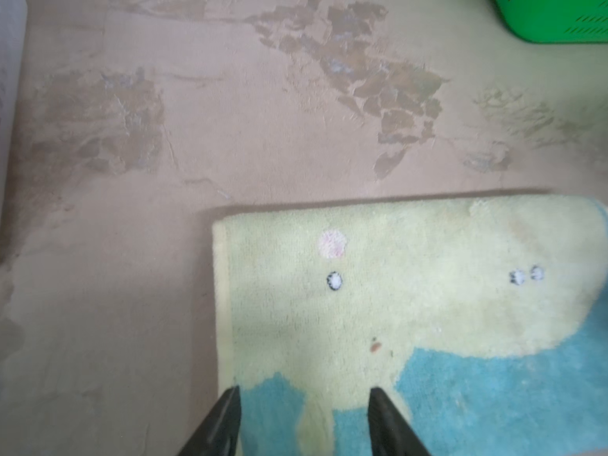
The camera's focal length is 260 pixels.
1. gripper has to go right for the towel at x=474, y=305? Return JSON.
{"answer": true}
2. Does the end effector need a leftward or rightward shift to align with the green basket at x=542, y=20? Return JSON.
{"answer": "right"}
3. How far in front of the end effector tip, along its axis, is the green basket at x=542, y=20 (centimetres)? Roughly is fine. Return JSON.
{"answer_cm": 22}
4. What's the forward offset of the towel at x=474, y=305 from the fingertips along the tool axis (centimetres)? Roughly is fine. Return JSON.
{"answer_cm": 6}
